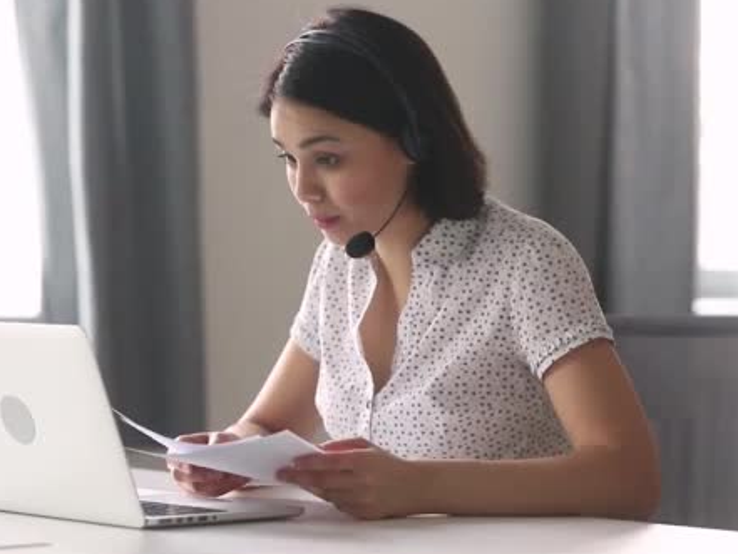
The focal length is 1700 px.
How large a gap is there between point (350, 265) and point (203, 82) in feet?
3.71

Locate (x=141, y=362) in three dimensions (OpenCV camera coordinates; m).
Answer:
(-0.39, 0.15, 2.93)

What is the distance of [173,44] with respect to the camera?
2.92m

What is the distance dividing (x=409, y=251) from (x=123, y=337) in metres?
1.00

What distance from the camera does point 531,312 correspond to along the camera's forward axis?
73.0 inches

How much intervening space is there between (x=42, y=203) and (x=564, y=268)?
127 centimetres

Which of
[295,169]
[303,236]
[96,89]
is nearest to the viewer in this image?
[295,169]

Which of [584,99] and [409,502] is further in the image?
[584,99]

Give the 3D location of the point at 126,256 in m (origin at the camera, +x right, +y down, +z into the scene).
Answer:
(-0.41, -0.03, 2.88)

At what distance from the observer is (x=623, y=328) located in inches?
82.6

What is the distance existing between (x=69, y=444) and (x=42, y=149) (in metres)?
1.44

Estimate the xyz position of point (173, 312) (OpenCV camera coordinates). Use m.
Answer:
(-0.34, 0.06, 2.95)

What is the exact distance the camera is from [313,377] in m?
2.17

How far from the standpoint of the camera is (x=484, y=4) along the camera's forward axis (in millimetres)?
3792

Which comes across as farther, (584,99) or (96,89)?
(584,99)

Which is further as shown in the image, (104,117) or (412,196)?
(104,117)

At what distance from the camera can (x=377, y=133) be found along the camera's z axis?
6.22ft

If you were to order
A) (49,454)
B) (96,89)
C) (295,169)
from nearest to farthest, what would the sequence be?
(49,454), (295,169), (96,89)

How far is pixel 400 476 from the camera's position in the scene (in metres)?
1.59

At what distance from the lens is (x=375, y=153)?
1906 millimetres

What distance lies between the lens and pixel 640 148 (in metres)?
3.74

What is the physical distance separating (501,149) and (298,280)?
740 mm

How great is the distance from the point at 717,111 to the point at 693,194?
0.31 m
